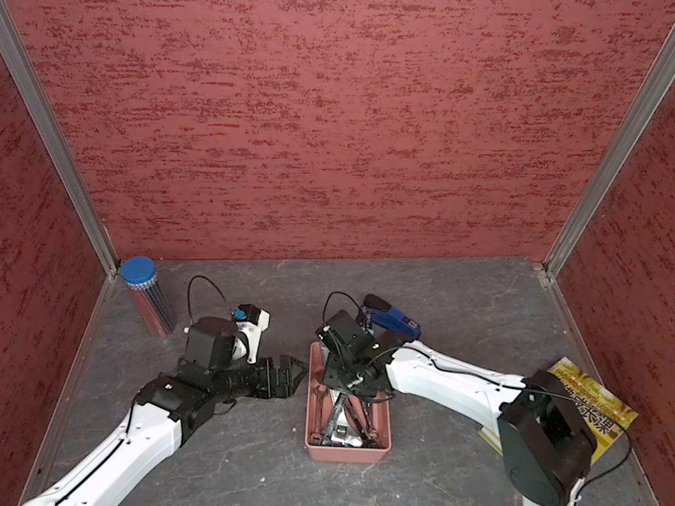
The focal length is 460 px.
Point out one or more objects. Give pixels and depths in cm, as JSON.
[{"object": "blue capped pencil tube", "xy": [138, 274], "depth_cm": 93.7}]
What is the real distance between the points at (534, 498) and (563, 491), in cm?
3.8
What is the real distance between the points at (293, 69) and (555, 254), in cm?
82.7
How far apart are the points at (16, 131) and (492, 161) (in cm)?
98.1
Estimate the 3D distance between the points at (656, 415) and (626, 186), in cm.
47.9
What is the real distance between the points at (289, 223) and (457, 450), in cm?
65.5
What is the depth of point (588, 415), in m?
0.93
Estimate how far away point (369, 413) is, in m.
0.95
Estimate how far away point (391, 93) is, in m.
0.91
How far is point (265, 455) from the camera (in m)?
0.91
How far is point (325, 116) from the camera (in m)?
0.95
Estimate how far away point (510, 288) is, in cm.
118.9
